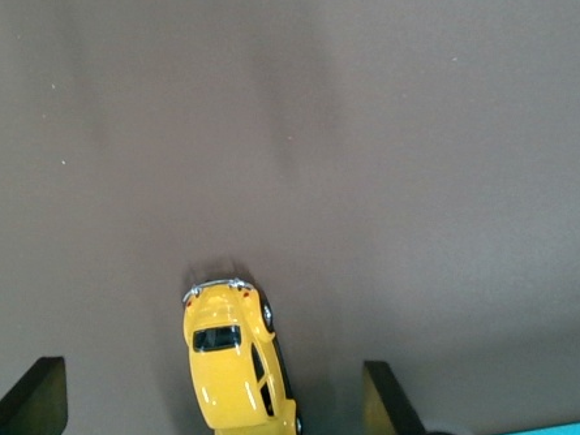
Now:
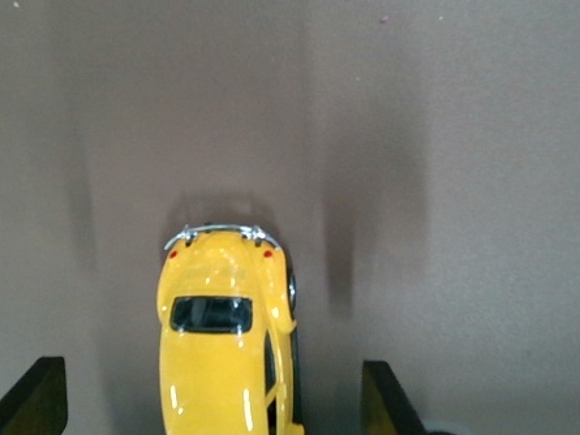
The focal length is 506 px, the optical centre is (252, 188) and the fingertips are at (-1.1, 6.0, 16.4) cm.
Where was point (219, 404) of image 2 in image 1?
[232, 394]
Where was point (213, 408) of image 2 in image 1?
[229, 397]
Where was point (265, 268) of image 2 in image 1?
[246, 304]
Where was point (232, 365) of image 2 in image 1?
[235, 368]
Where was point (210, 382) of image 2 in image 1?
[224, 381]
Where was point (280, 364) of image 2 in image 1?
[265, 361]
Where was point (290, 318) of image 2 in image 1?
[267, 332]
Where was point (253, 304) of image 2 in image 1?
[240, 328]
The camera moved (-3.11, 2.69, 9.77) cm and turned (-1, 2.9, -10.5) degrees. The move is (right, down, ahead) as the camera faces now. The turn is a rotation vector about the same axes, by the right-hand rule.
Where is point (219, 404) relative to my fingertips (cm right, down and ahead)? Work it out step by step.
Same point in image 1: (232, 394)
Lens distortion: small
With the camera's turn undone = (232, 394) rotated by (1, -2.9, 10.5) degrees = (170, 375)
Shift in x = 170 - 219 = -49 px
Pixels from centre = 170 - 252 = -82 px
Depth = (focal length * move right - pixels from centre * move ahead) / shift = (506 * (-3.11) - (-82) * 9.77) / (-49) = (-1573.66 - (-801.14)) / (-49) = -772.52 / (-49) = 15.8 cm
Right of the camera = (x - centre x) * depth / focal length = (219 - 252) * 15.8 / 506 = -1.0 cm
Down from the camera = (y - centre y) * depth / focal length = (404 - 188) * 15.8 / 506 = 6.7 cm
From the fingertips = (right, down, depth) - fingertips = (-1.0, 6.7, 15.8) - (-1.1, 6.0, 16.4) = (0.1, 0.7, -0.6) cm
Between the fingers? yes
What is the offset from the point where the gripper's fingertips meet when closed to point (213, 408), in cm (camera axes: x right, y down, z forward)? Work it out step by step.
Same point in image 1: (229, 397)
Lens distortion: small
With the camera's turn undone = (229, 397) rotated by (1, -2.9, 10.5) degrees = (167, 378)
Shift in x = 167 - 213 = -46 px
Pixels from centre = 167 - 252 = -85 px
Depth = (focal length * move right - pixels from centre * move ahead) / shift = (506 * (-3.11) - (-85) * 9.77) / (-46) = (-1573.66 - (-830.45)) / (-46) = -743.21 / (-46) = 16.2 cm
Right of the camera = (x - centre x) * depth / focal length = (213 - 252) * 16.2 / 506 = -1.2 cm
Down from the camera = (y - centre y) * depth / focal length = (408 - 188) * 16.2 / 506 = 7.0 cm
From the fingertips = (right, down, depth) - fingertips = (-1.2, 7.0, 16.2) - (-1.1, 6.0, 16.4) = (-0.1, 1.0, -0.2) cm
Between the fingers? maybe
